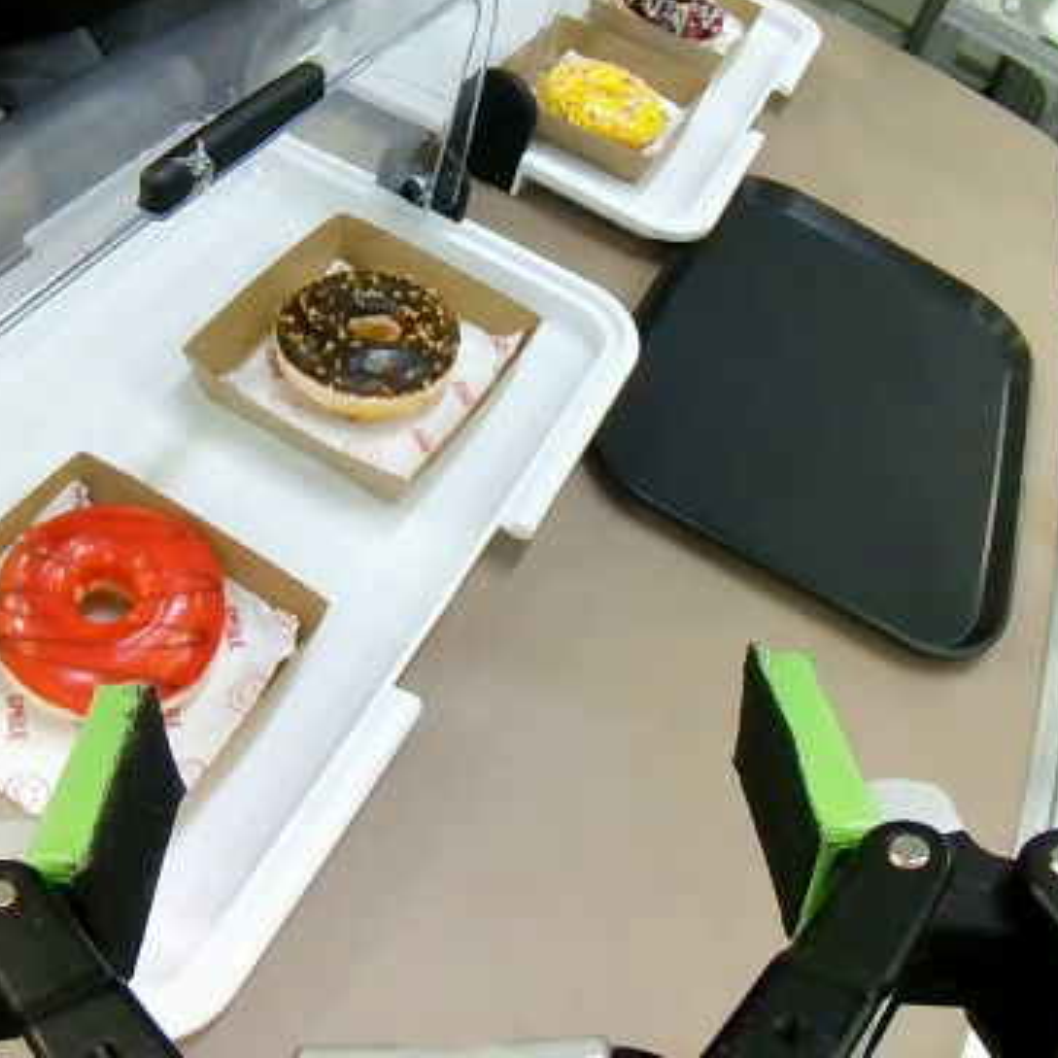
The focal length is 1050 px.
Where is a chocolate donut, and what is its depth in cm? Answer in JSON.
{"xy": [368, 342], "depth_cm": 52.5}
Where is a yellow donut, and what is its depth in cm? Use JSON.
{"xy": [593, 94], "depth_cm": 72.4}
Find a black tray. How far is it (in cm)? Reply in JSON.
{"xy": [820, 409], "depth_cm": 59.9}
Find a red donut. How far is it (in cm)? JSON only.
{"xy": [147, 569], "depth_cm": 40.0}
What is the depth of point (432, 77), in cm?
54.2
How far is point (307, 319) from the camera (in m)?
0.53
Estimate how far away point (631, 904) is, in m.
0.39
